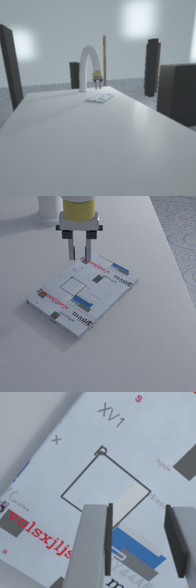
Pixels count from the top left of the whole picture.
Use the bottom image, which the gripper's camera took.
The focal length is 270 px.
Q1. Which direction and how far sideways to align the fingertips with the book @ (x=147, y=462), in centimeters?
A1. Right: 1.0 centimeters

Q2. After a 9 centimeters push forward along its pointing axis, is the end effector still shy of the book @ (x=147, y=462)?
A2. Nope

